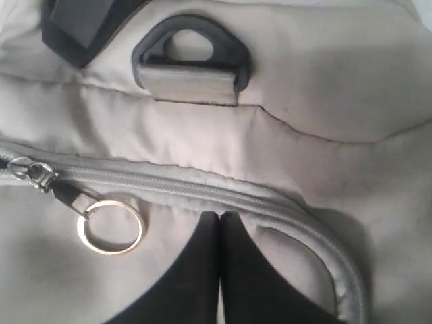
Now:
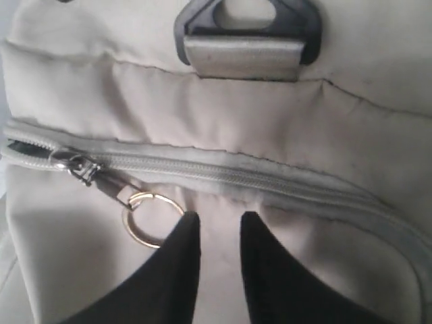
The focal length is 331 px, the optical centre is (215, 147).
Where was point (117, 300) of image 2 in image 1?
on the gripper
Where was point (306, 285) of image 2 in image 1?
on the gripper
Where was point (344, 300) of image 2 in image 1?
on the gripper
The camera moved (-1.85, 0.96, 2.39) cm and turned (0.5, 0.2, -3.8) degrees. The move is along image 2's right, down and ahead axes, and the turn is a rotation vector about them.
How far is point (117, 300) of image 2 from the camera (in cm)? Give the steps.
Same point in image 1: it moves with the camera, so can't triangulate
Depth ≈ 6.7 cm
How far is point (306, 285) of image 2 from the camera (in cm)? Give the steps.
Same point in image 1: it moves with the camera, so can't triangulate
Depth ≈ 7.3 cm
